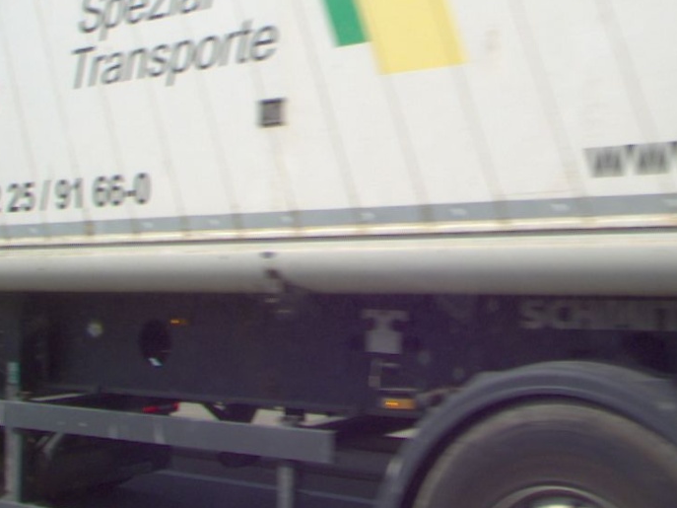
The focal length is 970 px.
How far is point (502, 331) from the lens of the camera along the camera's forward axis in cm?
311

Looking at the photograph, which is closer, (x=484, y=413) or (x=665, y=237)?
(x=665, y=237)

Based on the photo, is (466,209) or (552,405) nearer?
(466,209)

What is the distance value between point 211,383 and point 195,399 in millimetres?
119

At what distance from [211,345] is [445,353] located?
4.14 ft

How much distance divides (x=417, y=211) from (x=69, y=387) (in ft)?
9.60

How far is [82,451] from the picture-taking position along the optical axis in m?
4.79

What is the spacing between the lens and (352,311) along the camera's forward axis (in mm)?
3642

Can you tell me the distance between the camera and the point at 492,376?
3.17 m

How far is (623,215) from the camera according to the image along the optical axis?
2.46 meters

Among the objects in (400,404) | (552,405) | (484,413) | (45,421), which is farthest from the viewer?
(45,421)

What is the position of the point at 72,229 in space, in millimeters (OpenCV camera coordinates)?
(-1039, -93, 3860)

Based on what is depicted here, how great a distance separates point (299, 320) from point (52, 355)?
171 centimetres

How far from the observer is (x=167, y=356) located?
4247 mm

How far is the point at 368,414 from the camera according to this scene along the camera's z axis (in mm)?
3587

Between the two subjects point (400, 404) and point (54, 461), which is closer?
point (400, 404)

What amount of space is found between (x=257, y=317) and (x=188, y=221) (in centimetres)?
60

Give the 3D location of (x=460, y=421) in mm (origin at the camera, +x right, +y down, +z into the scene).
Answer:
(425, 560, 3332)

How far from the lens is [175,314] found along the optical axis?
13.7 ft

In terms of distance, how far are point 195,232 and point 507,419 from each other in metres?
1.26

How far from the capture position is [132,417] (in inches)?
164

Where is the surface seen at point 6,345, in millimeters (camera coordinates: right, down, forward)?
(-1580, 422, 4717)

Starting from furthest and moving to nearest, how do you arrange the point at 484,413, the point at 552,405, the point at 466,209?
the point at 484,413, the point at 552,405, the point at 466,209
